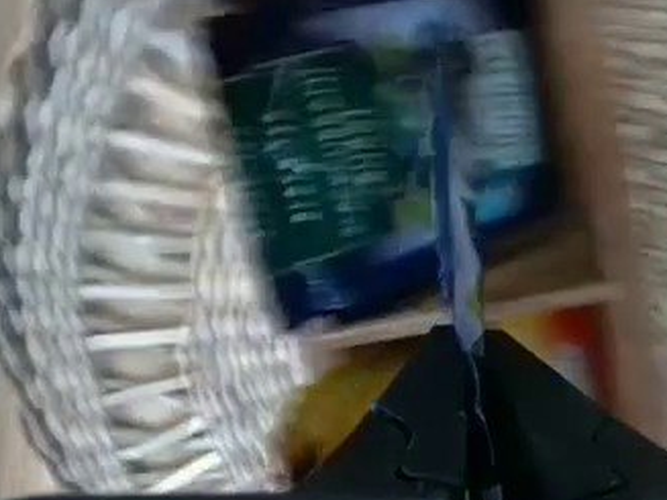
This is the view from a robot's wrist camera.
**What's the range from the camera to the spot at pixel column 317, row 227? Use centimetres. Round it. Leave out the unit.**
14

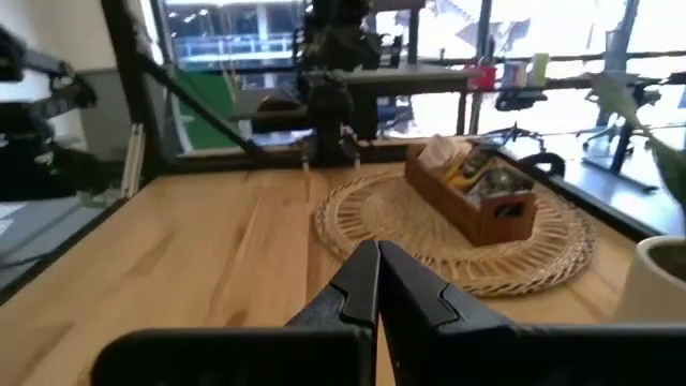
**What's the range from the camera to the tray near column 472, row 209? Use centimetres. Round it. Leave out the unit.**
43

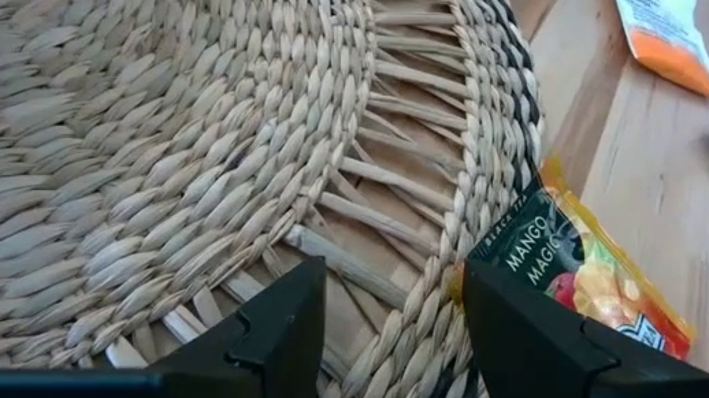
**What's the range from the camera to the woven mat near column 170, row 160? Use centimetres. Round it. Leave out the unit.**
11

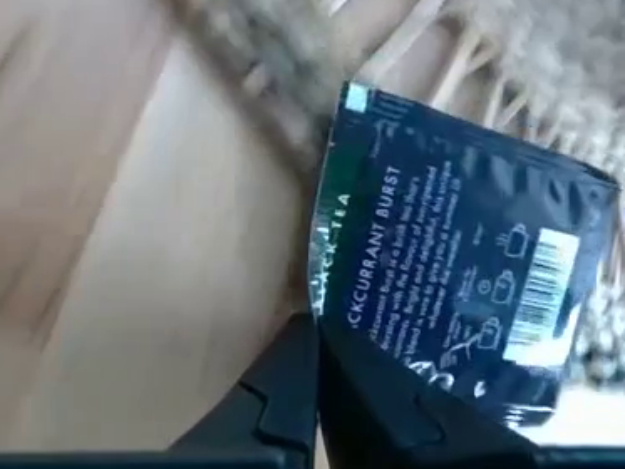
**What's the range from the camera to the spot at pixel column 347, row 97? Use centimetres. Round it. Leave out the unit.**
10

